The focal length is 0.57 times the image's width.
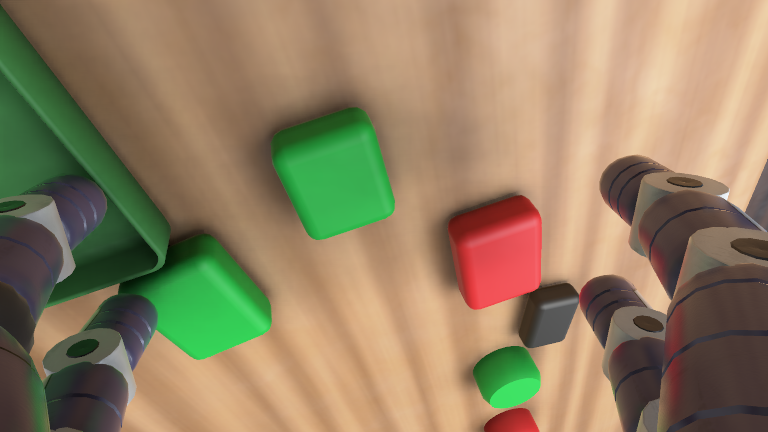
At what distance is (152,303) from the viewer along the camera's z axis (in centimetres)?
21.0

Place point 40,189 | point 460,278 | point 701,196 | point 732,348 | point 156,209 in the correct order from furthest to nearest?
point 460,278
point 156,209
point 40,189
point 701,196
point 732,348

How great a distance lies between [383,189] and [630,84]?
0.505ft

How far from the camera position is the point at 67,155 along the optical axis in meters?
0.199

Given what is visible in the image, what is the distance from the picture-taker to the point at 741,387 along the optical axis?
66mm

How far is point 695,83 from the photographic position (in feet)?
0.854

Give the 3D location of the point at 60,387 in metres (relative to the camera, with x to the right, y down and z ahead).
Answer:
(-0.109, 0.058, 0.150)

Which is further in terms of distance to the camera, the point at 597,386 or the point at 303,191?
the point at 597,386

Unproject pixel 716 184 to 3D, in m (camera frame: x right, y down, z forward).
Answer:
(0.113, -0.011, 0.152)

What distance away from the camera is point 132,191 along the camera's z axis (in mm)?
205

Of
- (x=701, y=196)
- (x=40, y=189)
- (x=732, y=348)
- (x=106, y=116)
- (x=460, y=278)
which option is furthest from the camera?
(x=460, y=278)

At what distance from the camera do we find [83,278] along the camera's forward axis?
8.83 inches

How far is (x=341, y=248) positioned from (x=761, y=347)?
0.223m

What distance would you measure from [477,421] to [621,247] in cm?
25.7

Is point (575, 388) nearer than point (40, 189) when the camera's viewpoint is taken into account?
No

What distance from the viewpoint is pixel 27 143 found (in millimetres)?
192

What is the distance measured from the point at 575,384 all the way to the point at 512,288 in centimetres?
26.0

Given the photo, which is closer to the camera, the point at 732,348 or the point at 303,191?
the point at 732,348

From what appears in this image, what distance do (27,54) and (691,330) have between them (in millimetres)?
221

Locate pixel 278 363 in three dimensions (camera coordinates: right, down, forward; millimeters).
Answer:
(-80, 111, 336)

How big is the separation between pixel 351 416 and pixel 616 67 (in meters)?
0.353

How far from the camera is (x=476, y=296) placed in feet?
0.966

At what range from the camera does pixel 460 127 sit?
24.2 cm
